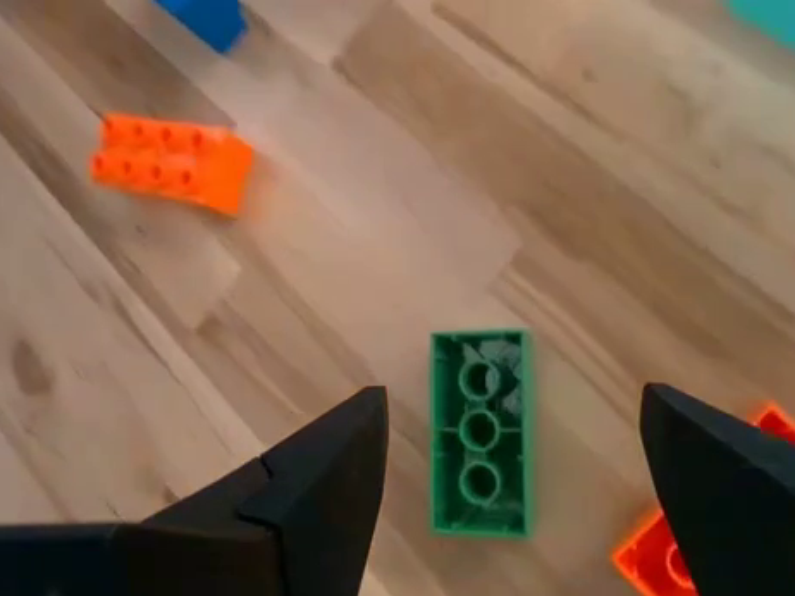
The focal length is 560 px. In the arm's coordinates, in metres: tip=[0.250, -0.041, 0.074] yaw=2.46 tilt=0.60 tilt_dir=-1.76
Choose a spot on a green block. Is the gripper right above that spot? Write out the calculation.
Green block: pixel (479, 434)
Spot straight below the gripper: (580, 404)
Error right in the picture ≈ -0.034 m
Error up in the picture ≈ -0.009 m
Picture right, in the arm's axes = (cos(yaw), sin(yaw)) = (cos(2.46), sin(2.46)) = (-0.777, 0.630)
Picture up, in the arm's axes = (-sin(yaw), cos(yaw)) = (-0.630, -0.777)
Move = error right * picture right + error up * picture up = -0.034 * (-0.777, 0.630) + (-0.009) * (-0.630, -0.777) = (0.032, -0.014) m
New position = tip + move = (0.250, -0.041) + (0.032, -0.014) = (0.282, -0.055) m
Length of the move = sqrt(0.032^2 + (-0.014)^2) = 0.035 m
Lined up (within 0.02 m)? 0.035 >= 0.02, so no
